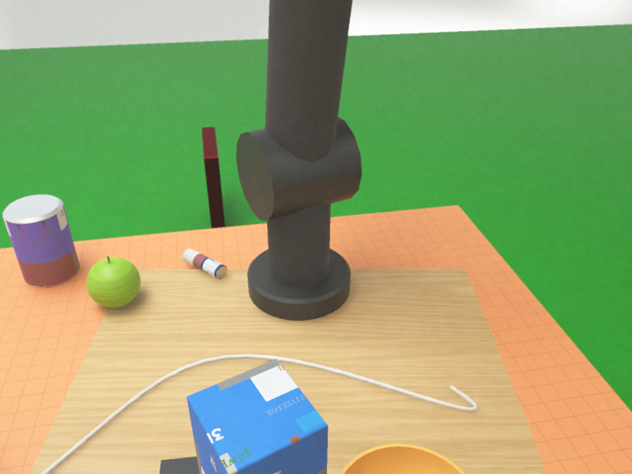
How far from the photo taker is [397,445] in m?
0.508

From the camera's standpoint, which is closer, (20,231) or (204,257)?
(20,231)

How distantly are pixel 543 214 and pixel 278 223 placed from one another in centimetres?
191.2

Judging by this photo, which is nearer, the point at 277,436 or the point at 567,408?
the point at 277,436

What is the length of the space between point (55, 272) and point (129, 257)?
0.107m

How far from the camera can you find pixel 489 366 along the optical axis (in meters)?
0.653

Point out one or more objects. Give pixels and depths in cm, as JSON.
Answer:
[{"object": "battery", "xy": [205, 263], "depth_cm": 79.4}]

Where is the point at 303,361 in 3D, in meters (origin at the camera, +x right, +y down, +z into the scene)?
(-0.014, 0.144, 0.652)

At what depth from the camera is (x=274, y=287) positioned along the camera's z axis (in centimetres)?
72.1

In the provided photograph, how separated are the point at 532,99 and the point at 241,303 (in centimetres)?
330.1

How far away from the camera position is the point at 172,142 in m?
2.932

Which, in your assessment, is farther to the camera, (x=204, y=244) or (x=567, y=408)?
(x=204, y=244)

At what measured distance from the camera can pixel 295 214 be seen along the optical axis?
0.665m

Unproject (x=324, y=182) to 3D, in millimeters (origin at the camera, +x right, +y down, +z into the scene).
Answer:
(9, -62, 639)

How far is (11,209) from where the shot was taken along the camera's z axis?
73.6cm

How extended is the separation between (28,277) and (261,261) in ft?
1.042

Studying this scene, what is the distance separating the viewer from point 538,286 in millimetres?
1905

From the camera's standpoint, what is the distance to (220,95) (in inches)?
140.50
